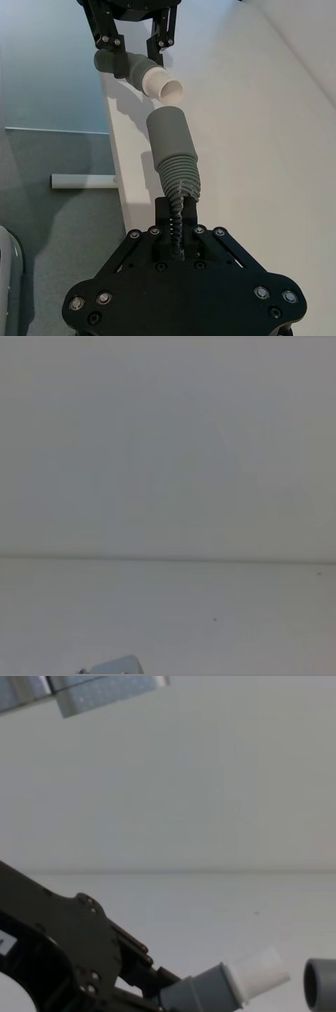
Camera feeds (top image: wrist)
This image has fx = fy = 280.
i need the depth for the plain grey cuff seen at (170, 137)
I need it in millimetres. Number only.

185

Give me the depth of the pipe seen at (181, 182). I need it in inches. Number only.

6.7

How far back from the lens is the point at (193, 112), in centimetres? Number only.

42.0

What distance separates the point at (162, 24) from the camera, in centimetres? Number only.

28.0

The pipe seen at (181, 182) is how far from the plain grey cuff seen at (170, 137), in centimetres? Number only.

3.4

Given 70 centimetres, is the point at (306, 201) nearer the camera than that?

Yes

